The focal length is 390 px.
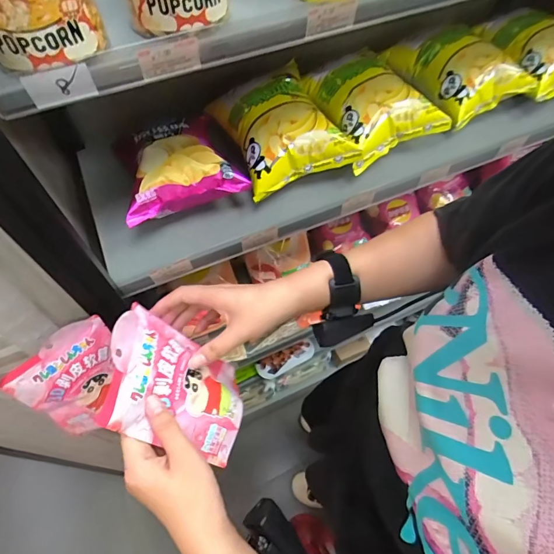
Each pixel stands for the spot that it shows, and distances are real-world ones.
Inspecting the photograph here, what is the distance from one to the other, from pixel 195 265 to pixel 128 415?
0.805ft

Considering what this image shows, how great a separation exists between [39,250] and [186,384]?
193 millimetres

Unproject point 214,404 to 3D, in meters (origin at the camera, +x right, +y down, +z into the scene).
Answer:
(-0.067, 0.137, 0.420)

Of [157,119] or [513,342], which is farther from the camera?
[157,119]

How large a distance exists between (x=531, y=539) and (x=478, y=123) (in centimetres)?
65.3

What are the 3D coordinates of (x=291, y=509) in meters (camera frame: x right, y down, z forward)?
(0.048, 0.787, 1.319)

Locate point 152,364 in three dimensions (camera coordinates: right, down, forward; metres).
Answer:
(-0.121, 0.085, 0.379)

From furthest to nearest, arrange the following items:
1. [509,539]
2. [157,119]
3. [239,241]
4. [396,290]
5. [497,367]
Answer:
[157,119], [239,241], [396,290], [497,367], [509,539]

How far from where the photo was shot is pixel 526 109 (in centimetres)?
69.7

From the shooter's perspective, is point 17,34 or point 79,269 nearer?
point 17,34

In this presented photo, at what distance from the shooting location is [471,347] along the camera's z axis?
293 mm

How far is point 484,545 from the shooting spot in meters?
0.25

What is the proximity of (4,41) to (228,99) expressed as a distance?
1.149ft

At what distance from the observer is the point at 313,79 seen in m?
0.64

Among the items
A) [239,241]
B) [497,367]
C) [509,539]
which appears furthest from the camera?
[239,241]

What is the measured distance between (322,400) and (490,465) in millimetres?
602

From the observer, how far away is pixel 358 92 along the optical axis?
58.2 cm

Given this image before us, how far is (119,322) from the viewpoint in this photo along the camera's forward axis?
1.212 feet

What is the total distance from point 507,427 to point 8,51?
0.47 m

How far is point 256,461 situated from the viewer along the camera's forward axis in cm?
137.3

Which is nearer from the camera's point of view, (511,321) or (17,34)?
(511,321)

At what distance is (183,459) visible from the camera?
0.34 metres

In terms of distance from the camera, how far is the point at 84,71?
333mm
